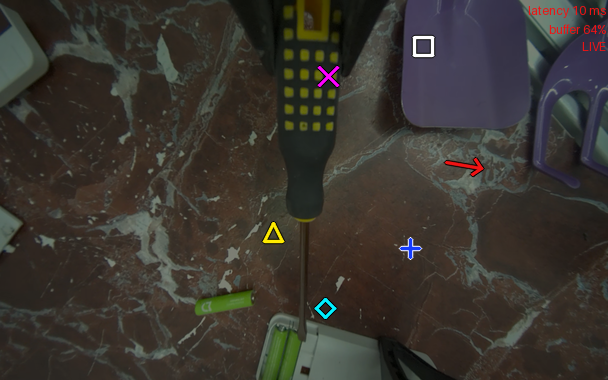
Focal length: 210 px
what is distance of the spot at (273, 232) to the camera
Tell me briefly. The spot at (273, 232) sits 6.2 inches from the camera.
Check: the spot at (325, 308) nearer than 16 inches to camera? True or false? True.
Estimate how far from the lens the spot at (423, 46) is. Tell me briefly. Relative to the camera, the spot at (423, 46) sits at a depth of 5.2 inches.
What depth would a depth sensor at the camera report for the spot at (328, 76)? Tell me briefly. From the viewpoint of this photo, the spot at (328, 76) is 2.7 inches away.
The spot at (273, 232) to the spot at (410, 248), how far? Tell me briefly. As the crow flies, the spot at (273, 232) to the spot at (410, 248) is 4.0 inches.
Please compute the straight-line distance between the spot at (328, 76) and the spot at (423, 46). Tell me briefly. The straight-line distance between the spot at (328, 76) and the spot at (423, 46) is 3.9 inches.
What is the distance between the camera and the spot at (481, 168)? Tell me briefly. The distance between the lens and the spot at (481, 168) is 5.9 inches.
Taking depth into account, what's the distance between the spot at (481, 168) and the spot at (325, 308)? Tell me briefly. The estimated distance from the spot at (325, 308) to the spot at (481, 168) is 5.8 inches.
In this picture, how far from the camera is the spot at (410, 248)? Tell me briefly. The spot at (410, 248) is at a depth of 6.2 inches.
